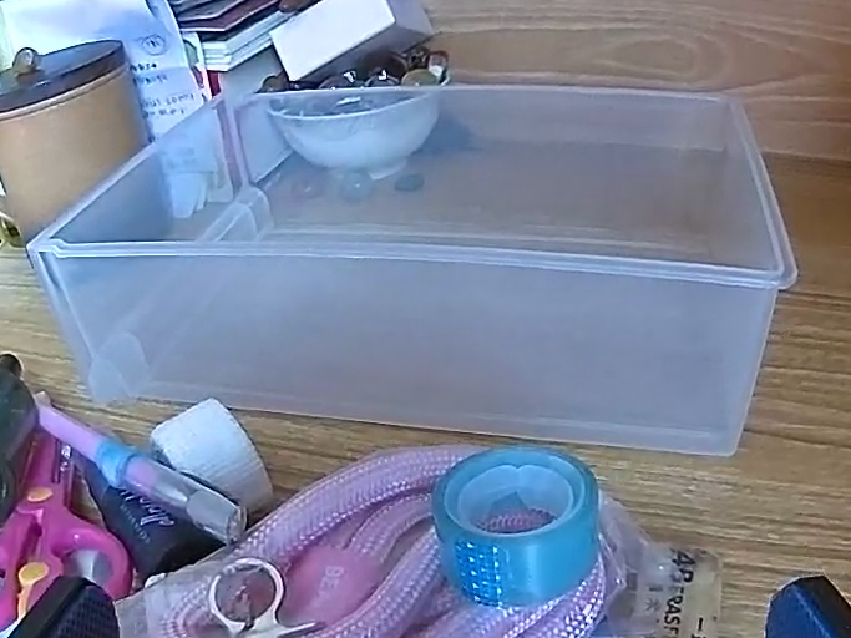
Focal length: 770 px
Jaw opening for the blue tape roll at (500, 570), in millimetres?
Just about 36 mm.
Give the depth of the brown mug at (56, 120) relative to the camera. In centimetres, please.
Approximately 33.3 cm.
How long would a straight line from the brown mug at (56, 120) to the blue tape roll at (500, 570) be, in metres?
Just about 0.313 m.
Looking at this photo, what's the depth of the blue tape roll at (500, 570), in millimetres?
About 163 mm from the camera.
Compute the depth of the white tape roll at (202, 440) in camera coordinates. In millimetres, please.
Roughly 224 mm.
